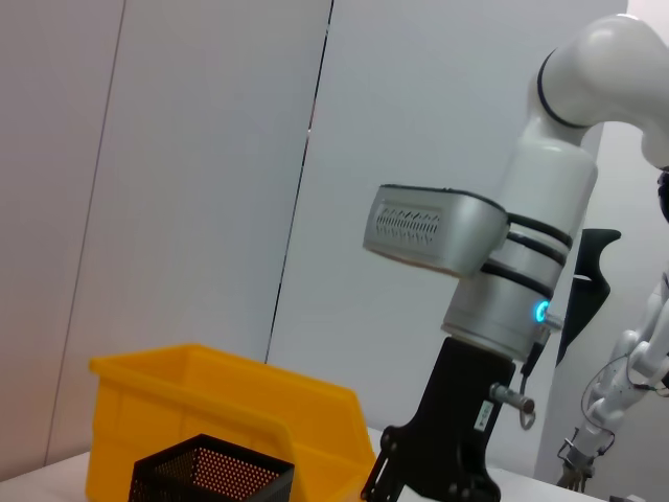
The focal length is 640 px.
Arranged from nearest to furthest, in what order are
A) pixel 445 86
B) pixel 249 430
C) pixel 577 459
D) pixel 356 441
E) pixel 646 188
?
pixel 249 430, pixel 356 441, pixel 445 86, pixel 577 459, pixel 646 188

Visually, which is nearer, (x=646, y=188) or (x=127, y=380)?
(x=127, y=380)

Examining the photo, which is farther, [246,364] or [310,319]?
[310,319]

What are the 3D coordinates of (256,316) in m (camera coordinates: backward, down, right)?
(-0.907, 0.089, -0.101)

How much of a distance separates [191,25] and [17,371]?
0.376 metres

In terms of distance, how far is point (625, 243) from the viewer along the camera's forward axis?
224.7cm

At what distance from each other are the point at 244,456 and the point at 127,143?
1.093 ft

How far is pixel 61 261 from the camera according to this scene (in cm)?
56.2

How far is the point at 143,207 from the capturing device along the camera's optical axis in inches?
25.44

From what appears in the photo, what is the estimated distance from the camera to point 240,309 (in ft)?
2.829

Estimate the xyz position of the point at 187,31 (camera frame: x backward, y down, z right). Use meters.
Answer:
(-0.657, -0.227, -0.143)

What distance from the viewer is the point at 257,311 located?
35.72 inches

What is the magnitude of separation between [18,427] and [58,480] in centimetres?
5.8

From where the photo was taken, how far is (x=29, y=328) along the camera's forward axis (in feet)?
1.790

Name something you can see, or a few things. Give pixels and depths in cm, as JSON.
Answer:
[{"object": "pen holder", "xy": [210, 471], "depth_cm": 42.2}, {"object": "trash can", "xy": [210, 403], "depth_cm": 47.2}]

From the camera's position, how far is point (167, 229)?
68.6cm

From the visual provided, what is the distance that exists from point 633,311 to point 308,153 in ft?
5.678

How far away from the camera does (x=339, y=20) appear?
93.1 centimetres
